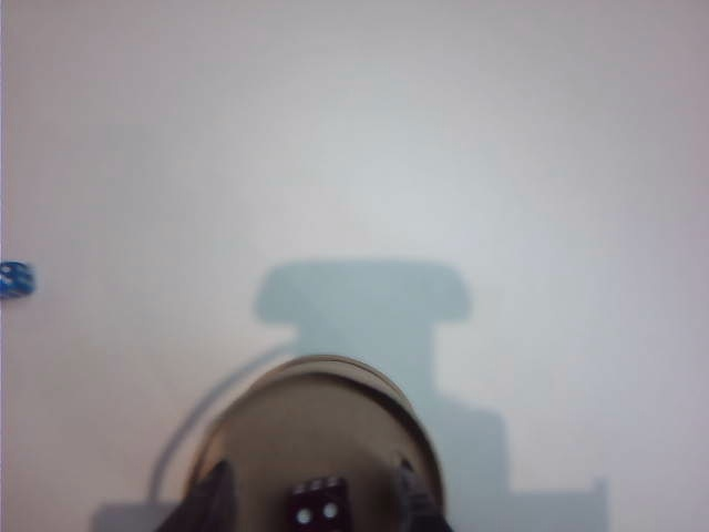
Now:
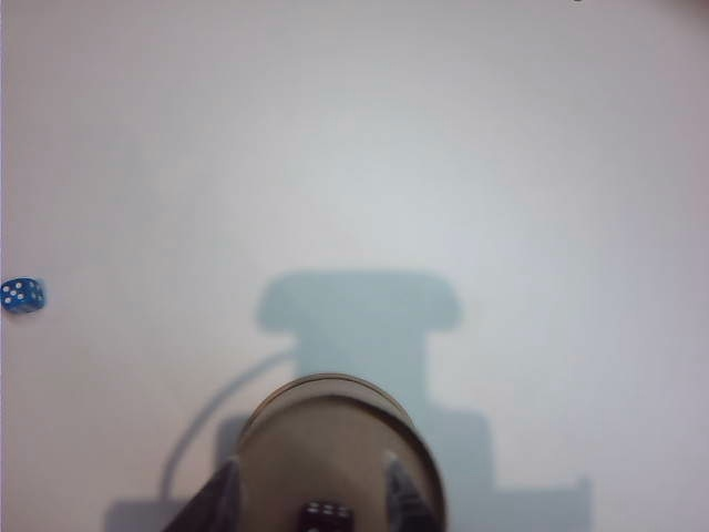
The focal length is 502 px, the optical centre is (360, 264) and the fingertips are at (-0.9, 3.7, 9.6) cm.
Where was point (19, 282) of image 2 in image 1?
[7, 265]
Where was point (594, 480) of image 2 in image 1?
[609, 481]
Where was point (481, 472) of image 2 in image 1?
[492, 472]
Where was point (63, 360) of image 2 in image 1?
[54, 350]
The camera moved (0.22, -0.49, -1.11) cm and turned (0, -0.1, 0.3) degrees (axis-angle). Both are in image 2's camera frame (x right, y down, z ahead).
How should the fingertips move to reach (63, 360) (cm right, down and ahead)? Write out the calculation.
Match in image 1: (54, 350)
Lens distortion: small, but the point shifts too little to triangulate reliably
Depth ≈ 20.7 cm
Right of the camera ≈ -12.1 cm
Down from the camera ≈ 3.9 cm
Offset = (right, down, depth) − fingertips = (-12.1, 3.9, 20.7) − (-0.9, 3.7, 9.6) = (-11.2, 0.2, 11.1) cm
Between the fingers? no
